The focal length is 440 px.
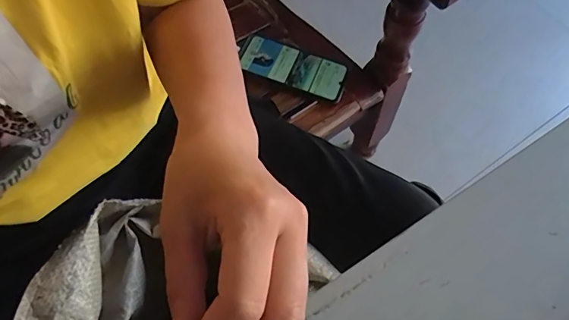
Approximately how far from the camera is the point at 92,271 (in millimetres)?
384

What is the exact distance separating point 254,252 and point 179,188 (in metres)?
0.060

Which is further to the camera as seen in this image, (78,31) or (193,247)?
(78,31)

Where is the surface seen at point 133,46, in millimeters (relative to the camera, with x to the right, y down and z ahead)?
(-108, -81, 317)

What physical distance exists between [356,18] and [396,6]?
664mm

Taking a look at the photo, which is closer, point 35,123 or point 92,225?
point 35,123

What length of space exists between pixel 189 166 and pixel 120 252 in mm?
269

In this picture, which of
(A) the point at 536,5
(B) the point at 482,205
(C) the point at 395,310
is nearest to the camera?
(C) the point at 395,310

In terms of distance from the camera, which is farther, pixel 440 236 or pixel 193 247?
pixel 440 236

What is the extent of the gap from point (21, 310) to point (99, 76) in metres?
0.197

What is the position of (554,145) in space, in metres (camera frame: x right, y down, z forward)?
(0.212, -0.012, 0.347)

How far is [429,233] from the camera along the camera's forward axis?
11.91 inches

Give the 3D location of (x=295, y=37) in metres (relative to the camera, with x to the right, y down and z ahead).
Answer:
(0.019, -0.212, 0.764)

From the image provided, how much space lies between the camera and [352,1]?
1.181 m

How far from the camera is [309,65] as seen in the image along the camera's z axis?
68.1 centimetres

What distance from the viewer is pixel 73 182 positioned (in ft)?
1.165

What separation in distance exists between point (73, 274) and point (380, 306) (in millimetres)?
254

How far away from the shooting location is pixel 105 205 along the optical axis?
0.423 meters

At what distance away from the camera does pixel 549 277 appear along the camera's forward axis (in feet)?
0.956

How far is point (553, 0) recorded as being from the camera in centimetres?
136.0

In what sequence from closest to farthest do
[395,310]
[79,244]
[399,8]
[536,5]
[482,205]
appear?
1. [395,310]
2. [482,205]
3. [79,244]
4. [399,8]
5. [536,5]

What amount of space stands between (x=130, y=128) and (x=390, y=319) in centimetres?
25.9

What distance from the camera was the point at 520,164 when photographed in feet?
1.106
